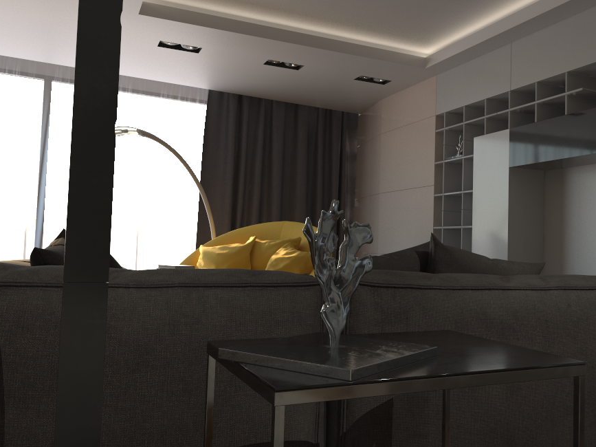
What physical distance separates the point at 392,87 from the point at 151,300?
212 inches

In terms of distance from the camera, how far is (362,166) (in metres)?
7.67

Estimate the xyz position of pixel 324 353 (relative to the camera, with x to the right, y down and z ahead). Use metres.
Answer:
(0.05, 0.22, 1.04)

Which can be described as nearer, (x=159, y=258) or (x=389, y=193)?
(x=389, y=193)

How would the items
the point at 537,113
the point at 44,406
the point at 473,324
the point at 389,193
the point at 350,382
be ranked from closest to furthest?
1. the point at 350,382
2. the point at 44,406
3. the point at 473,324
4. the point at 537,113
5. the point at 389,193

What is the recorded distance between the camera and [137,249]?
23.5ft

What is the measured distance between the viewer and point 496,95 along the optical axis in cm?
500

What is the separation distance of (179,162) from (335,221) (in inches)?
252

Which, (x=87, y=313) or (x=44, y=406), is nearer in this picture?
(x=87, y=313)

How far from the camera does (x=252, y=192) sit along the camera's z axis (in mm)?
7389

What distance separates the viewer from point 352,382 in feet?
2.97

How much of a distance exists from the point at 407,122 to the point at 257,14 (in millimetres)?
2078

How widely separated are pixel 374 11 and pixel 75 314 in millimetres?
4313

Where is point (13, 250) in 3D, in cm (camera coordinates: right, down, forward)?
(-289, 27, 665)

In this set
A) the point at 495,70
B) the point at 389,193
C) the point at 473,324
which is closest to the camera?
the point at 473,324

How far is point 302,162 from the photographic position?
299 inches

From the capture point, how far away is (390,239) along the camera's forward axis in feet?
21.8

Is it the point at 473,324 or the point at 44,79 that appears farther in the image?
the point at 44,79

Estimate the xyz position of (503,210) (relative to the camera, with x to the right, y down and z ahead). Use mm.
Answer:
(1693, -104, 4828)

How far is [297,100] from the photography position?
7.30 meters

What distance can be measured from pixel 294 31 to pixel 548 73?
2171 millimetres

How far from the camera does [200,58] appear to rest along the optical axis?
5.86 metres

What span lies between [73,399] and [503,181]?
4.32 m
